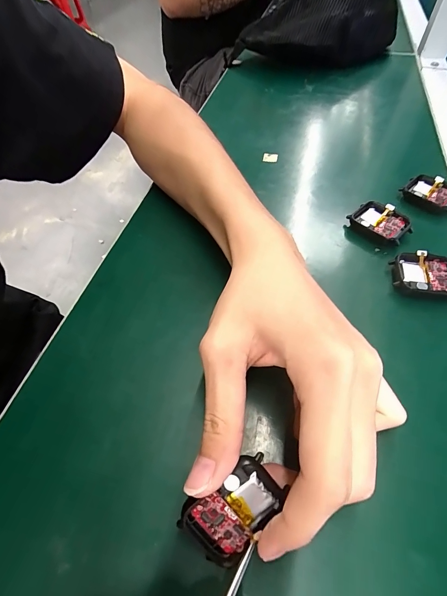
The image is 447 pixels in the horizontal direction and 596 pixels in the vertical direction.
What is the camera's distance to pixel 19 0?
211 millimetres

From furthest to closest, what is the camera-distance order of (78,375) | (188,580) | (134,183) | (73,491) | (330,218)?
(134,183) → (330,218) → (78,375) → (73,491) → (188,580)

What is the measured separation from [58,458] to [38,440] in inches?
0.68

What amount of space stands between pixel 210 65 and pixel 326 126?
548 millimetres

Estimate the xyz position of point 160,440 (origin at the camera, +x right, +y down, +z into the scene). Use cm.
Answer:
(-3.7, 8.3, 18.2)

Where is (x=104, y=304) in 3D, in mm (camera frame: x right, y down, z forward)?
(-91, 4, 235)

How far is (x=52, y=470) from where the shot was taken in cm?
17.4

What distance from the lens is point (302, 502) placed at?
12.0cm

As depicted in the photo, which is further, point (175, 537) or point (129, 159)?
point (129, 159)

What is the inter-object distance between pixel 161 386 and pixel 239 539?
3.53 inches

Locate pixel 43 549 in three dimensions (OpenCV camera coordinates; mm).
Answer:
(-88, 123, 155)

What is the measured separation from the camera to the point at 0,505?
0.541ft

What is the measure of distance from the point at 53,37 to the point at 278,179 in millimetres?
219

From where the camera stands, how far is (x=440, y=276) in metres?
0.23

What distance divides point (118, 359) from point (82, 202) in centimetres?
145.8

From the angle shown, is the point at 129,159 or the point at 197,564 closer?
the point at 197,564

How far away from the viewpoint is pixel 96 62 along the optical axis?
26.3 cm

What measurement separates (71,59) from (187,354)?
24.9cm

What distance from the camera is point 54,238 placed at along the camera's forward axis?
1.32 m

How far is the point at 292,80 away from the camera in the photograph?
17.92 inches

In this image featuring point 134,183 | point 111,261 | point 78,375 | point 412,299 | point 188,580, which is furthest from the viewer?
point 134,183

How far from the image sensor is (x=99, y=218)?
1.40 metres

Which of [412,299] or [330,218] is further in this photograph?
[330,218]
